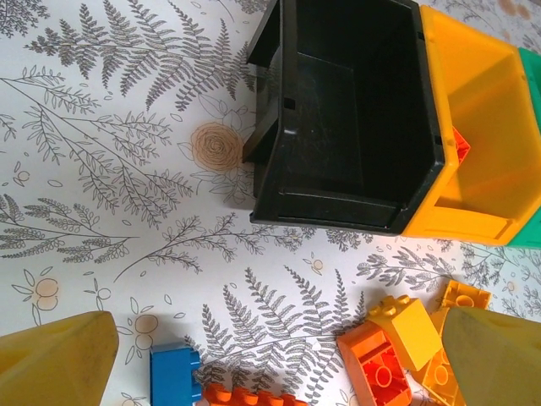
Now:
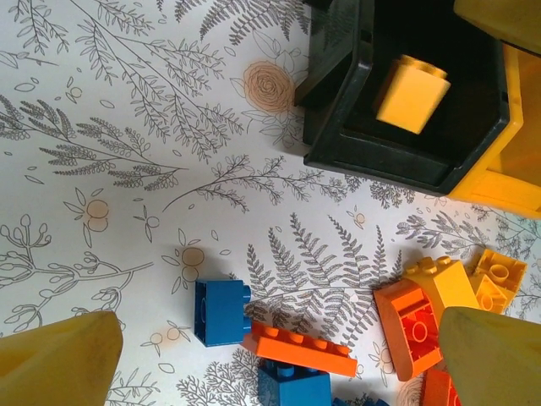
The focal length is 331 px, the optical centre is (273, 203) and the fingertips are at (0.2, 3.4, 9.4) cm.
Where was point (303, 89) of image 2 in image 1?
[249, 146]
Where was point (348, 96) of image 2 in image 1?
[279, 159]
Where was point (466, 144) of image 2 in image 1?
[409, 185]
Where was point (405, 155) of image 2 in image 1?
[350, 203]
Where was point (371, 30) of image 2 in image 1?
[294, 97]
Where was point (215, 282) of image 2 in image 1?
[160, 353]
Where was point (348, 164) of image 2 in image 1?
[294, 218]
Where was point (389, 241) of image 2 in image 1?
[349, 284]
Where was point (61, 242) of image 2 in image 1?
[9, 325]
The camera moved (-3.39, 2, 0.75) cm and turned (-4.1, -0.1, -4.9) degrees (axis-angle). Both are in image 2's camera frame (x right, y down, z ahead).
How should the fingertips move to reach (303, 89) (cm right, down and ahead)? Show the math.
Same point in image 1: (249, 146)
Lens distortion: small
Without the rotation = (249, 146) rotated by (4.1, 0.1, 4.9) degrees = (255, 119)
Shift in x = 255 − 303 = -48 px
Pixels from centre = 255 − 273 = -18 px
Depth = (focal length × move right − pixels from centre × move ahead) ÷ shift = (331 × (-3.39) − (-18) × 0.75) ÷ (-48) = (-1122.09 − (-13.5)) ÷ (-48) = -1108.59 ÷ (-48) = 23.1 cm
Right of the camera = (x − centre x) × depth ÷ focal length = (303 − 273) × 23.1 ÷ 331 = 2.1 cm
Down from the camera = (y − centre y) × depth ÷ focal length = (89 − 203) × 23.1 ÷ 331 = -8.0 cm
Offset = (right, down, depth) − fingertips = (2.1, -8.0, 23.1) − (0.2, 3.4, 9.4) = (1.9, -11.4, 13.7) cm
Would the fingertips close on that exact spot? no
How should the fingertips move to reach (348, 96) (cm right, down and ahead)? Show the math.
Same point in image 1: (279, 159)
Lens distortion: small
Without the rotation = (279, 159) rotated by (4.1, 0.1, 4.9) degrees = (284, 135)
Shift in x = 284 − 348 = -64 px
Pixels from centre = 284 − 273 = 11 px
Depth = (focal length × move right − pixels from centre × move ahead) ÷ shift = (331 × (-3.39) − 11 × 0.75) ÷ (-64) = (-1122.09 − 8.25) ÷ (-64) = -1130.34 ÷ (-64) = 17.7 cm
Right of the camera = (x − centre x) × depth ÷ focal length = (348 − 273) × 17.7 ÷ 331 = 4.0 cm
Down from the camera = (y − centre y) × depth ÷ focal length = (96 − 203) × 17.7 ÷ 331 = -5.7 cm
Offset = (right, down, depth) − fingertips = (4.0, -5.7, 17.7) − (0.2, 3.4, 9.4) = (3.8, -9.1, 8.3) cm
Would the fingertips close on that exact spot? no
